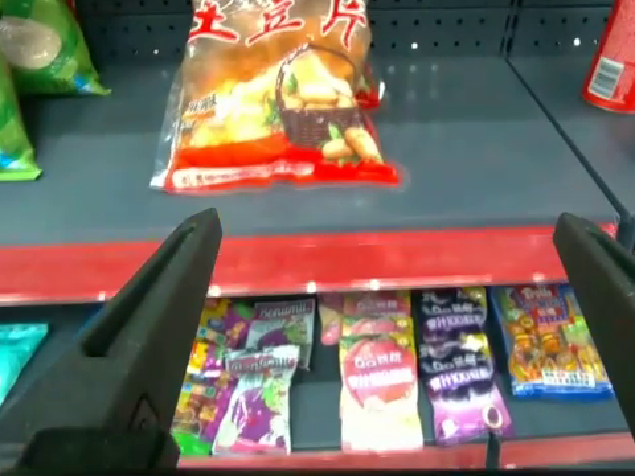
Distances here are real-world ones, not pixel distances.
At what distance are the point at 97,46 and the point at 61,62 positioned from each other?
2.93 inches

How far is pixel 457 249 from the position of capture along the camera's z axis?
0.939ft

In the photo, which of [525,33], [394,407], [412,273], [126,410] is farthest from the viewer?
[394,407]

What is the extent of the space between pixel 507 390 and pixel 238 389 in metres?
0.39

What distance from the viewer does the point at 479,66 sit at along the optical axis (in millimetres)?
472

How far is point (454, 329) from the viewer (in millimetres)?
671

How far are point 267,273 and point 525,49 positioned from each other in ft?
1.35

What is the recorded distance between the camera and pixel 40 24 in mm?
436

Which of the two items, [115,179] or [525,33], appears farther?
[525,33]

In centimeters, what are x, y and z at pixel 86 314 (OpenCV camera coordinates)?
(-38.2, 12.8, 75.8)

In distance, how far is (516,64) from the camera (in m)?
0.47

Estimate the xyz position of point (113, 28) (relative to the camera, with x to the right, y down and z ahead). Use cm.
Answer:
(-22.0, -22.8, 49.6)

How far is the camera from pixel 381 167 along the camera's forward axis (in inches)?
12.71

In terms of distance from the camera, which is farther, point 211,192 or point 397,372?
point 397,372

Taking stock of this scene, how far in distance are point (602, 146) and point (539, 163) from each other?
67 mm

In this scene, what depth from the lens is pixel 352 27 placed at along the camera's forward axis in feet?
1.06

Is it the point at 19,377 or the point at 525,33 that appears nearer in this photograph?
the point at 525,33

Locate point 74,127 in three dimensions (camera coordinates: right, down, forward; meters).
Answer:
(-0.220, -0.101, 0.420)

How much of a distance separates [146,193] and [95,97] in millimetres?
196

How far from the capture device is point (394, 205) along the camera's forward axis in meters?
0.30

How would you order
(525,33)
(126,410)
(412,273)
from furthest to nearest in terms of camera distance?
(525,33) > (412,273) > (126,410)

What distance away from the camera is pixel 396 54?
1.653ft

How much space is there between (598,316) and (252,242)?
0.738 feet
